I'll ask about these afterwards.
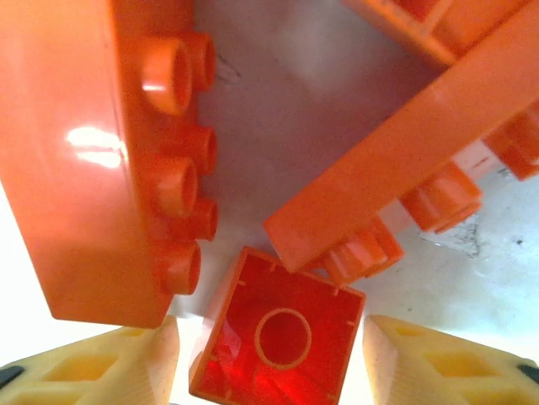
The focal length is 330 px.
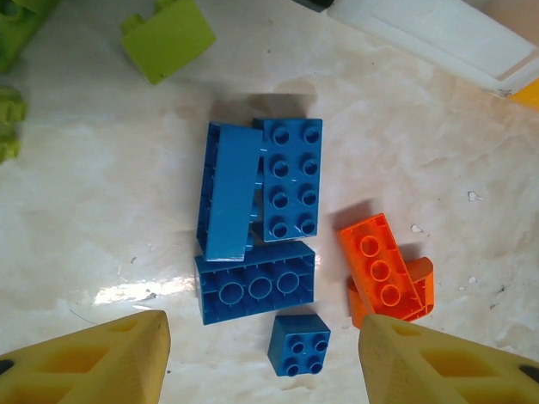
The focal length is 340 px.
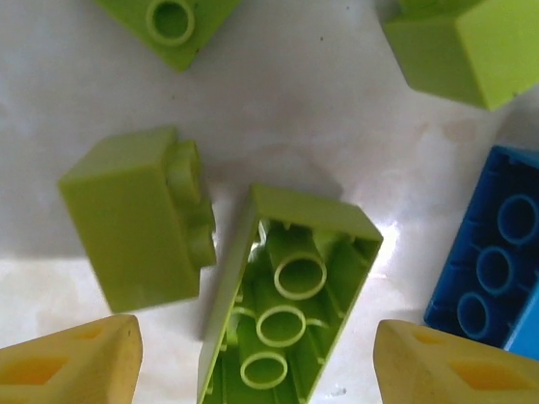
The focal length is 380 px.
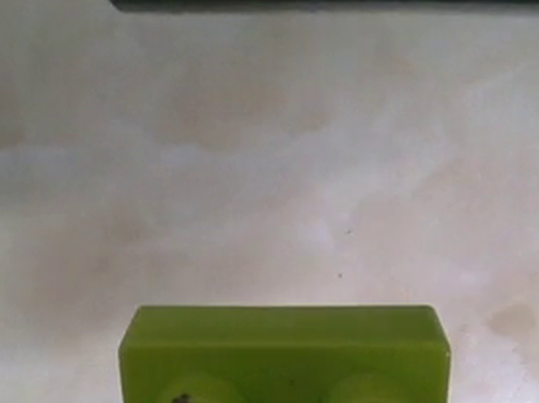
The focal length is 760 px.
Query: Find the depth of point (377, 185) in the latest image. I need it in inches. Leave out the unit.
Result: 6.0
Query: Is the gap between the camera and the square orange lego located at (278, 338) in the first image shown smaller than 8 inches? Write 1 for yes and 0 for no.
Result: 1
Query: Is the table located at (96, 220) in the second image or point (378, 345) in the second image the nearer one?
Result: point (378, 345) in the second image
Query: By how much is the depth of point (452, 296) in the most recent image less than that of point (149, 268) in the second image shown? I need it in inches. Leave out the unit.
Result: 1.0
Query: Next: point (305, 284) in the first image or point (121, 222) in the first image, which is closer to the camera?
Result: point (121, 222) in the first image
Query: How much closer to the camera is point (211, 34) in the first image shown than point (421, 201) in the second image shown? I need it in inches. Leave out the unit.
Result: 6.7
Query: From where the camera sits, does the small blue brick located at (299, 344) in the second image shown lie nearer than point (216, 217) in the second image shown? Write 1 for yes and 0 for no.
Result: 0
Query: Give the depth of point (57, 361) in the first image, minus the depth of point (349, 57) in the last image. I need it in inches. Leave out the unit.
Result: -3.3
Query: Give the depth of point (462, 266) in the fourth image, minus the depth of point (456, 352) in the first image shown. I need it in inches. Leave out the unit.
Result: 3.4
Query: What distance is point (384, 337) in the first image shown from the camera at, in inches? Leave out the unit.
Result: 3.0
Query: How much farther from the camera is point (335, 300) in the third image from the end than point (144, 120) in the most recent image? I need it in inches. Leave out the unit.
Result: 3.2
